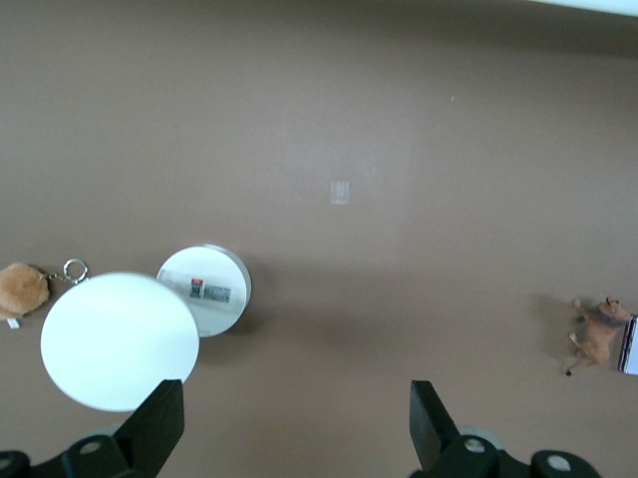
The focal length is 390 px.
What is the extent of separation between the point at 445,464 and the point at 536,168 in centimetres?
52.7

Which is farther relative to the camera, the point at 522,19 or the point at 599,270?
the point at 599,270

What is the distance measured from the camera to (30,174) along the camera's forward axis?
1.654 feet

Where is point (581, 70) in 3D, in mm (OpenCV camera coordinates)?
(347, -232, 513)

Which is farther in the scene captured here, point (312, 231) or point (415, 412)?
point (312, 231)

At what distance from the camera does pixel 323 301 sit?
53.4 centimetres

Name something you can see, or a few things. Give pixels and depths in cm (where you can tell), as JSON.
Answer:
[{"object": "lion statue", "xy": [598, 332], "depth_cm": 50.5}, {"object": "phone", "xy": [630, 347]}]

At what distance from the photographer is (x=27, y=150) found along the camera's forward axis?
50.1cm

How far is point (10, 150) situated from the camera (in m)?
0.500

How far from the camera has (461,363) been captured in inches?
21.63

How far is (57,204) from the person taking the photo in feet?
1.670

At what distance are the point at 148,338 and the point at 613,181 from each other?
1.995ft

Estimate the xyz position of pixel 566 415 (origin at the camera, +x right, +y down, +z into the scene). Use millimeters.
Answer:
(360, 254, 563)

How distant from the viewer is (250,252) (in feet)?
1.720

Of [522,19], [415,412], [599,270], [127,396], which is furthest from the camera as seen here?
[599,270]

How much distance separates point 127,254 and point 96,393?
0.814 feet

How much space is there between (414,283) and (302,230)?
171 mm

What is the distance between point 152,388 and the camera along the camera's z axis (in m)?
0.317
